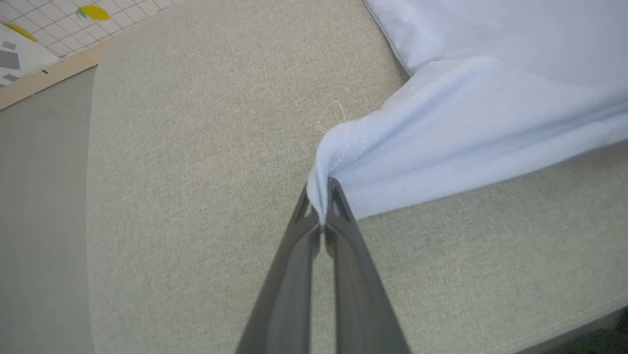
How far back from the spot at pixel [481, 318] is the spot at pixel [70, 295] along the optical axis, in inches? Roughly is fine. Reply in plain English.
Roughly 18 inches farther from the camera.
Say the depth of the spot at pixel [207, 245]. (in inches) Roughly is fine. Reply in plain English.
8 inches.
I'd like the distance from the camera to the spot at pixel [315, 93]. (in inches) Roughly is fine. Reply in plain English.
The camera is 9 inches from the spot at pixel [315, 93].
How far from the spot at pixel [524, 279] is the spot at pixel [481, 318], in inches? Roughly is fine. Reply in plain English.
Roughly 2 inches.
